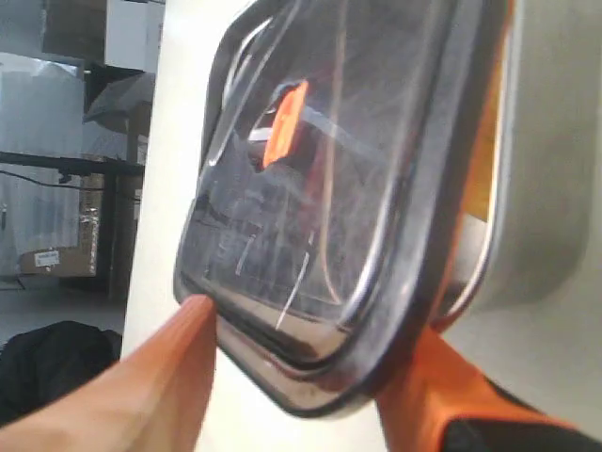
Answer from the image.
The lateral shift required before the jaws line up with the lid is 8 millimetres to the right.
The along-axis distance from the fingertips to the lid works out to 35 millimetres.
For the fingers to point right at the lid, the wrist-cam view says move up.
